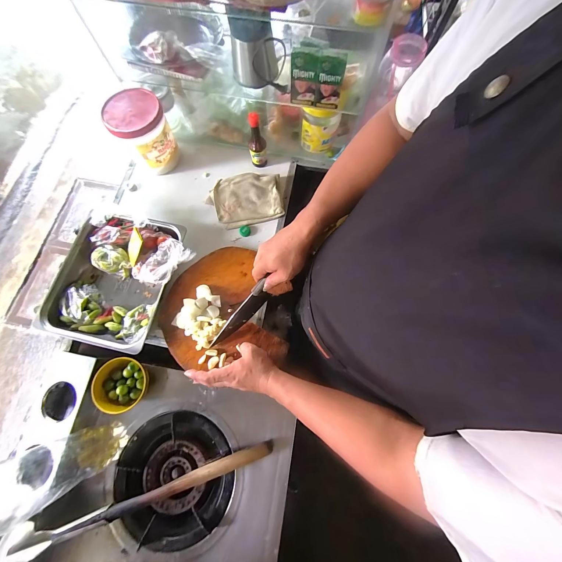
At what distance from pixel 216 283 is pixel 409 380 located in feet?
1.596

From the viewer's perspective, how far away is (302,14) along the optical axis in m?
0.452

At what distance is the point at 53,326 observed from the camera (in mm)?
557

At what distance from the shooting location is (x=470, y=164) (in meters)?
0.191

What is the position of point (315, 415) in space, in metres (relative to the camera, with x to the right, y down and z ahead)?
(0.055, 0.215, 0.402)

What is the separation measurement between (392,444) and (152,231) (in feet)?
2.136

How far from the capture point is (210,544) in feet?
1.692

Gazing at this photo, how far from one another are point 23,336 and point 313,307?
2.195 meters

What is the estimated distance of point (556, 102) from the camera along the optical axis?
0.148 meters

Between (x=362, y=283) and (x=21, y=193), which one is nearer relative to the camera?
(x=362, y=283)

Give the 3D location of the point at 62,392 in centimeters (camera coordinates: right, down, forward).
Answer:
(-51.6, 26.3, 59.4)

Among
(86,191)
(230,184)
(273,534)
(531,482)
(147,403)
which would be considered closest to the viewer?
(531,482)

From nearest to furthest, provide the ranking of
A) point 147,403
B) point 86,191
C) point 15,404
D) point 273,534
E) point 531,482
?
point 531,482
point 273,534
point 147,403
point 15,404
point 86,191

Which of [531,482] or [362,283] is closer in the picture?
[531,482]

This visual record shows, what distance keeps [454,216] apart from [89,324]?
71.6cm

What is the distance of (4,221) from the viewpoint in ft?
6.155

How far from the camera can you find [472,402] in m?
0.175

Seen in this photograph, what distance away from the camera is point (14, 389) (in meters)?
1.567

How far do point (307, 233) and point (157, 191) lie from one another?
1.691ft

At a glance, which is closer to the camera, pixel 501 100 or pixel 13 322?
pixel 501 100

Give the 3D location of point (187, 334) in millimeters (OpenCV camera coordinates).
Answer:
(-215, 124, 581)

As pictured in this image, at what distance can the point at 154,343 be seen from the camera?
600 mm

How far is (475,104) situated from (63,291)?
81.0cm
